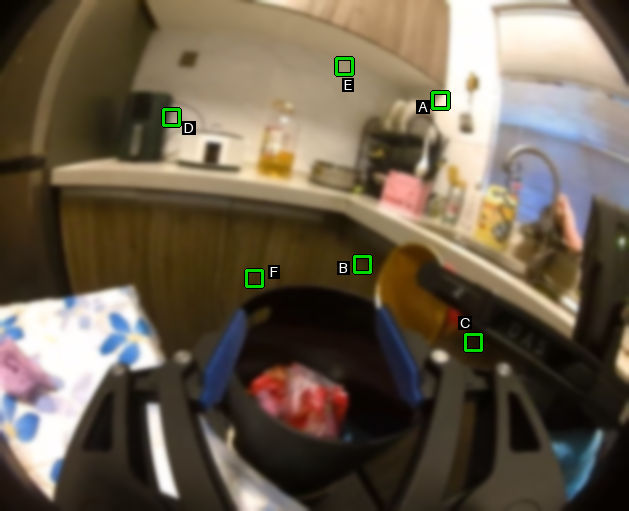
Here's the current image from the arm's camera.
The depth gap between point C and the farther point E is seventy-two centimetres.
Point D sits eighty-seven centimetres from the camera.
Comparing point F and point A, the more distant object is point A.
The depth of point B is sixty-seven centimetres.
